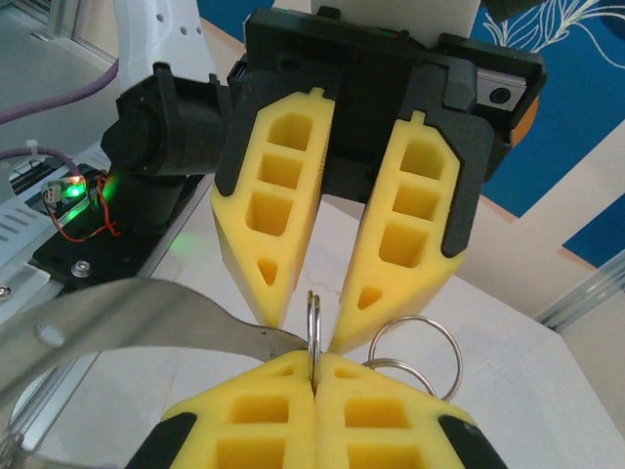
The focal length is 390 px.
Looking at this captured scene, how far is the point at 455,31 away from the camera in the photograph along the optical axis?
0.421 feet

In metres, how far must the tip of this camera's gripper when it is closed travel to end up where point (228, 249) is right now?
0.038

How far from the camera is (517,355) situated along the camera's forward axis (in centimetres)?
58.4

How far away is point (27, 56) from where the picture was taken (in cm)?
47.8

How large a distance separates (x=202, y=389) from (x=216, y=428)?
0.816 ft

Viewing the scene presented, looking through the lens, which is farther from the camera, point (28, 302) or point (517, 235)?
point (517, 235)

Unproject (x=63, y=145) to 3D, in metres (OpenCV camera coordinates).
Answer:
(-0.259, -0.094, 0.399)

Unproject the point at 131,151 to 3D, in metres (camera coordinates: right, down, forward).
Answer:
(-0.133, -0.061, 0.284)

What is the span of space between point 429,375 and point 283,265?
1.317 feet

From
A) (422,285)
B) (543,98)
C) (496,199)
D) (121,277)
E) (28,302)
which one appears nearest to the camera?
(422,285)

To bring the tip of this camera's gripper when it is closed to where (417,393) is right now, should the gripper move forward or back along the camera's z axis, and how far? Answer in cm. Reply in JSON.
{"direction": "back", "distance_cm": 2.2}

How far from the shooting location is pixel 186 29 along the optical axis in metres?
0.296

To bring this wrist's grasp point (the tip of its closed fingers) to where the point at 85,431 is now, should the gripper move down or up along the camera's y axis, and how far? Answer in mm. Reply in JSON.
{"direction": "down", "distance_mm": 84}

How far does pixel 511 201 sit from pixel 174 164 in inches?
23.21

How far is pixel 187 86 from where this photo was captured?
291 millimetres

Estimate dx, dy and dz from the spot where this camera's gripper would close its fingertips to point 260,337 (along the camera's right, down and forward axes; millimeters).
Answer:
(-14, -7, 5)

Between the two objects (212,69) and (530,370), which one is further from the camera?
(530,370)

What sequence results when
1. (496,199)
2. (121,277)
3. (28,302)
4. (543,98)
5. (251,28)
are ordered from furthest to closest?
1. (496,199)
2. (543,98)
3. (121,277)
4. (28,302)
5. (251,28)

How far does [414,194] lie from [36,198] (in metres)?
0.349

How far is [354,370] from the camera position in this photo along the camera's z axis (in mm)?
81

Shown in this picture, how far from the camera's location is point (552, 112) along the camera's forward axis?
0.578 meters

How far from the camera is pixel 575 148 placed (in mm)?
605

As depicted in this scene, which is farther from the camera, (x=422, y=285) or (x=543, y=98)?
(x=543, y=98)

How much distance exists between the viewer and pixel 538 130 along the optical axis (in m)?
0.595

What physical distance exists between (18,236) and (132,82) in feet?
0.489

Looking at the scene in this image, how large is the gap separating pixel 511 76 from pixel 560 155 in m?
0.601

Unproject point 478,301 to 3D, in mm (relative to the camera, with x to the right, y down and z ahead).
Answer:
(286, 114, 652)
